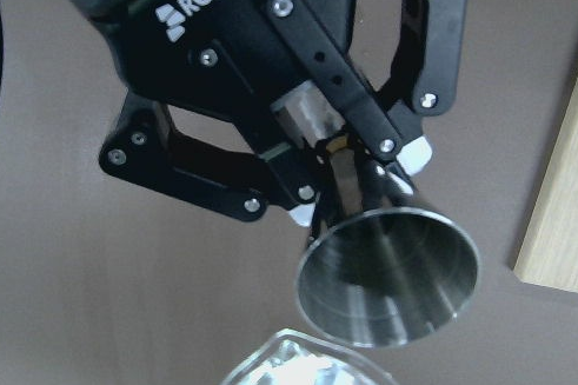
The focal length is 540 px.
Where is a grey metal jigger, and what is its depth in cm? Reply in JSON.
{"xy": [387, 272], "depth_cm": 16.7}
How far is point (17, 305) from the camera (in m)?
0.514
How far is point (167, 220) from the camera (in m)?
0.472
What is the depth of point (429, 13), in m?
0.157
